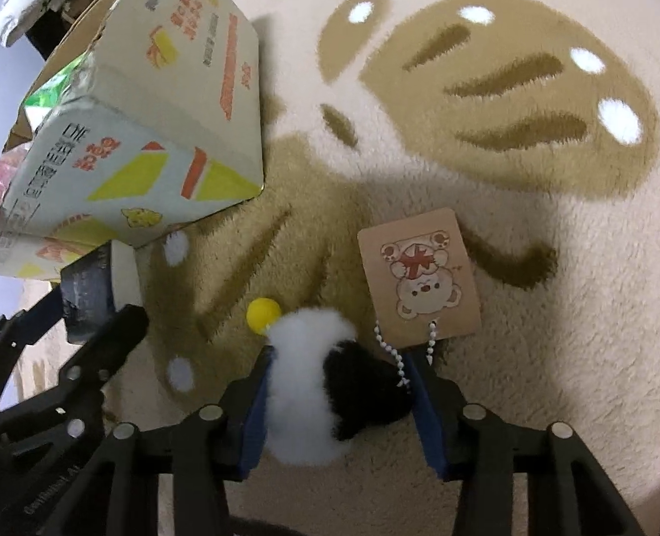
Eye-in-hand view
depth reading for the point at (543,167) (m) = 0.102
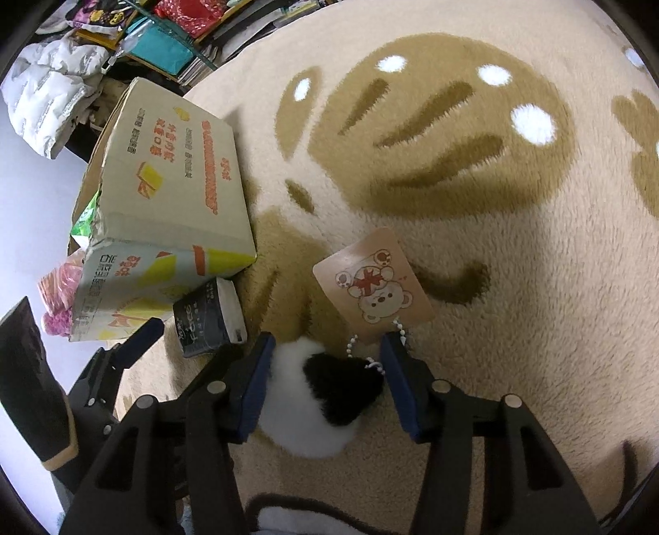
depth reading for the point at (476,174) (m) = 0.101
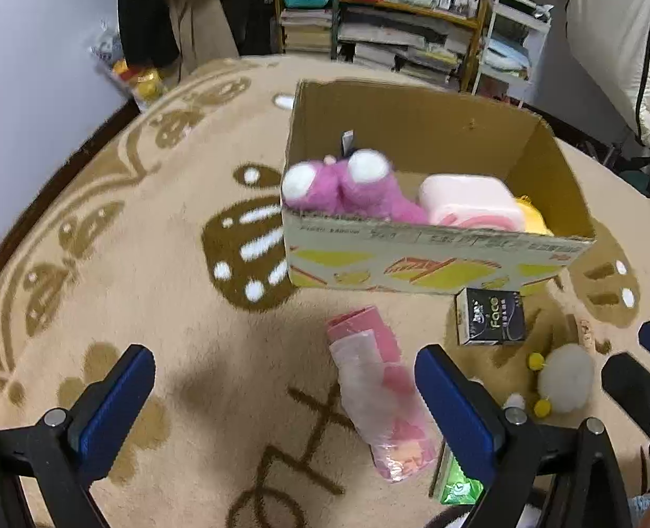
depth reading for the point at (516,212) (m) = 0.204
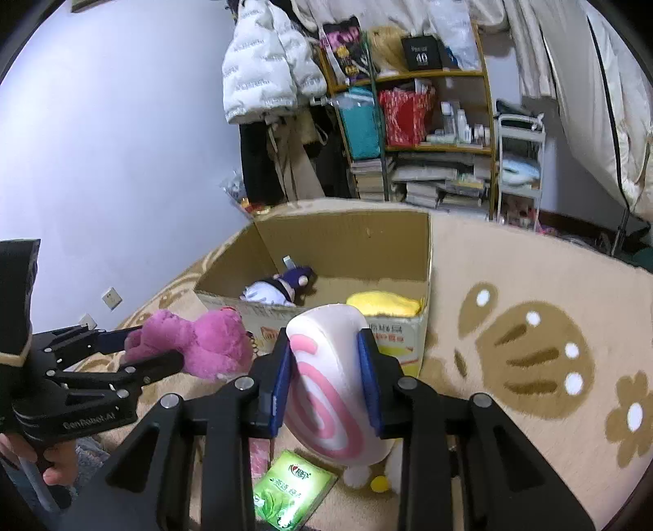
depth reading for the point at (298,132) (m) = 1.087
